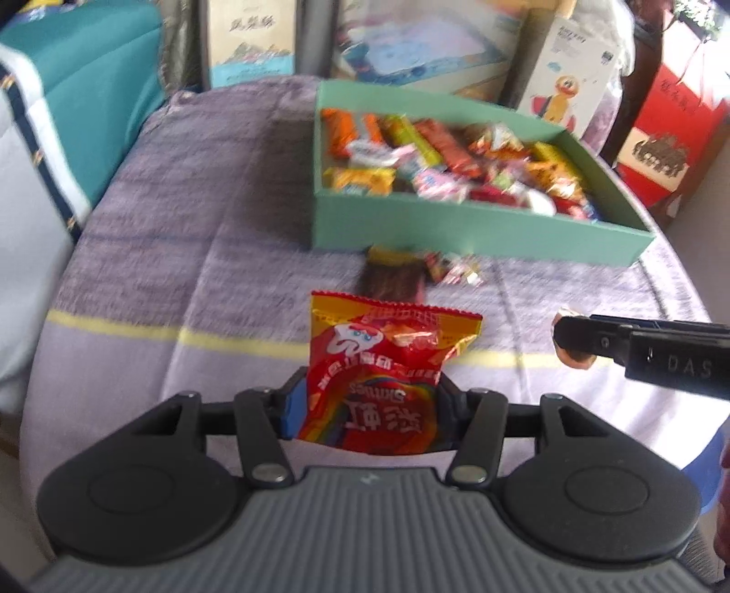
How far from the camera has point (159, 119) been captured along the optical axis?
14.61 inches

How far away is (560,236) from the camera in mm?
270

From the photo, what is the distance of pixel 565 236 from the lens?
0.27m

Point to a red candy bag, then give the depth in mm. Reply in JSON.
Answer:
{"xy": [383, 365], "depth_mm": 139}

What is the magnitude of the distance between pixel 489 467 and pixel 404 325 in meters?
0.09

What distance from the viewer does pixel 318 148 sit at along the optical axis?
0.823 feet

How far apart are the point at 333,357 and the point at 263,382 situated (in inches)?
2.93

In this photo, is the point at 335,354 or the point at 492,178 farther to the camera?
the point at 492,178

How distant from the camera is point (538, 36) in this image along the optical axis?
0.37 m

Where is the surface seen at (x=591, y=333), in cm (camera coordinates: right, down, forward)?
(9.8, 1.8, 12.4)

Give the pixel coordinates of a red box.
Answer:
(670,136)

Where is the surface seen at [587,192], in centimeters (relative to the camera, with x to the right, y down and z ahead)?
(29.3, -13.3, 37.0)

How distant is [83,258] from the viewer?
0.22 m

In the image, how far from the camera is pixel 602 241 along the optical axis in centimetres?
28.0

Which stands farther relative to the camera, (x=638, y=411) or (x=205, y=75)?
(x=205, y=75)

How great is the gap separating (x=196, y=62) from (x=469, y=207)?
487 millimetres

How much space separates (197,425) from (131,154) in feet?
1.30

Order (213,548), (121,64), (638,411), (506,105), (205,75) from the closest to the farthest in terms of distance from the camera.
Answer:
(213,548)
(638,411)
(121,64)
(205,75)
(506,105)

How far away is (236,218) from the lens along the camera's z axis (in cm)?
26.7
